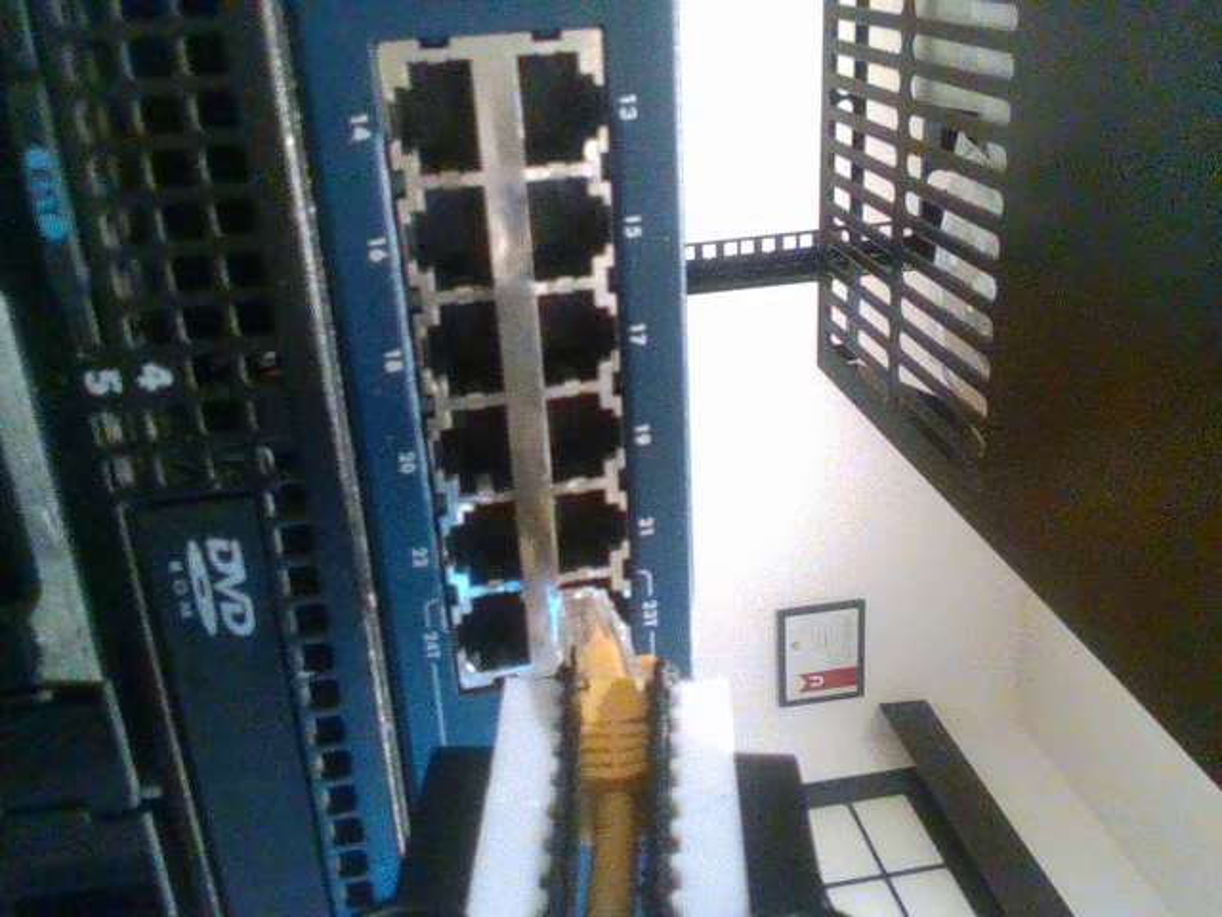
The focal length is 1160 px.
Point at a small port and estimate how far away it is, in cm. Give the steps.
Location: (569, 230)
Endpoints: (565, 181), (574, 276)
Apparent size = sqrt((574 - 565)^2 + (276 - 181)^2) = 95 px
Actual size: about 1.1 cm
Distance = focal length * actual size / apparent size = 1160 * 1.1 / 95 = 13.4 cm
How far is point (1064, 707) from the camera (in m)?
3.940
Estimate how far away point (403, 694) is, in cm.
16.2
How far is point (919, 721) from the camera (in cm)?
423.3
